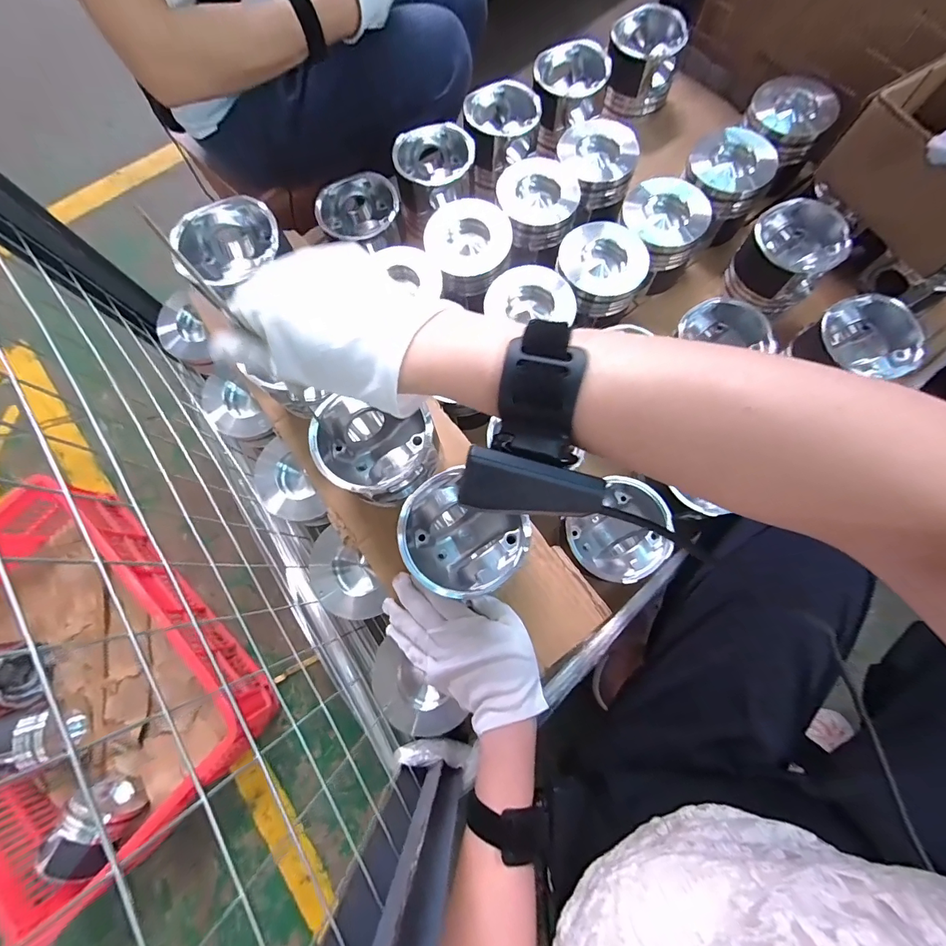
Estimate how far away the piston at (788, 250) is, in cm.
57.8
